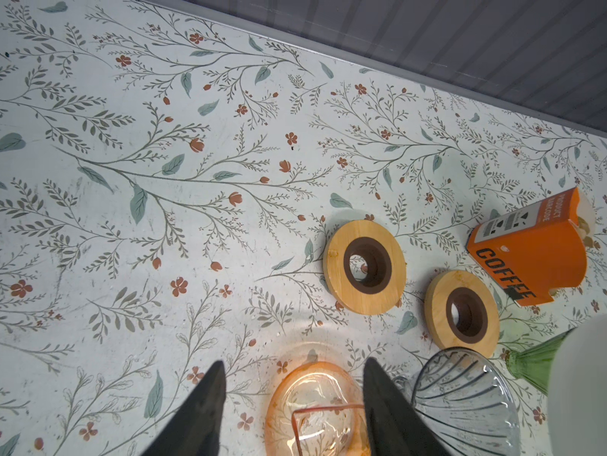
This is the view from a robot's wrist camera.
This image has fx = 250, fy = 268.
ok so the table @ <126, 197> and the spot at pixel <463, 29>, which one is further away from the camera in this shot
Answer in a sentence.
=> Seen from the camera, of the table @ <126, 197> and the spot at pixel <463, 29> the further one is the spot at pixel <463, 29>.
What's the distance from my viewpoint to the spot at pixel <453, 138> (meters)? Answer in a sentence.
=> The distance between the lens and the spot at pixel <453, 138> is 0.424 m.
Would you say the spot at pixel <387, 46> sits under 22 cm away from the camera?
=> no
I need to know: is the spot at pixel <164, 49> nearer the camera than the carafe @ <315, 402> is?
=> no
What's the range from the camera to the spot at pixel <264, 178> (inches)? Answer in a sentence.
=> Seen from the camera, the spot at pixel <264, 178> lies at a depth of 12.2 in.
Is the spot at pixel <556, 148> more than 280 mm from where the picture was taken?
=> yes
